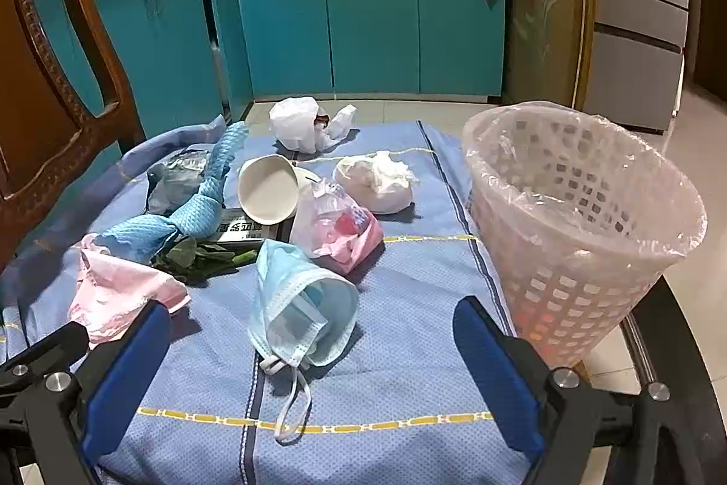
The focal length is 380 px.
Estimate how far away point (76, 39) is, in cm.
65.4
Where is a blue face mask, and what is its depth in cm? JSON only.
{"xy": [304, 309], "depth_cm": 19.5}
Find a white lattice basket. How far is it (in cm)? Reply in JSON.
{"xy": [557, 215], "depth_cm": 22.1}
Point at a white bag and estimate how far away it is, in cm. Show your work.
Location: (294, 125)
Opposite edges: (304, 153), (315, 99)
Apparent span = √((315 - 304)² + (153 - 99)²) = 55 px
Physical span ≈ 6.4 cm
Depth = focal length × physical span / apparent span = 380 × 6.4 / 55 = 44.2 cm
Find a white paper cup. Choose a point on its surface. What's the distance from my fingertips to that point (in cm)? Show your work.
Where the fingertips would meet: pixel (318, 303), depth ≈ 12.9 cm
White paper cup: pixel (267, 180), depth ≈ 28.6 cm
Ahead = object depth - fingertip depth = 28.6 - 12.9 = 15.7 cm
Right of the fingertips ≈ -3.8 cm
Down from the fingertips ≈ -5.2 cm
Straight-line distance = √(ahead² + right² + down²) = √(15.7² + (-3.8)² + (-5.2)²) = 17.0 cm
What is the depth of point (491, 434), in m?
0.151
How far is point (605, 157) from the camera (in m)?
0.364
